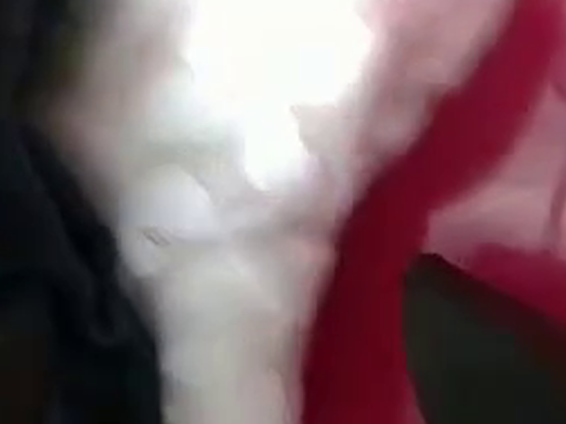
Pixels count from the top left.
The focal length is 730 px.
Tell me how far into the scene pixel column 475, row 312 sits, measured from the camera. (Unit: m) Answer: About 0.09 m.
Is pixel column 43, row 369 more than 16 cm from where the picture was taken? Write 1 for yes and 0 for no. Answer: 0
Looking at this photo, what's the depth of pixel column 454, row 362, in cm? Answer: About 10 cm.
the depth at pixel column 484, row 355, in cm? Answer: About 9 cm.
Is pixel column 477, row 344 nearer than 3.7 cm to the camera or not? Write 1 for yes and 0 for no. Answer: 0
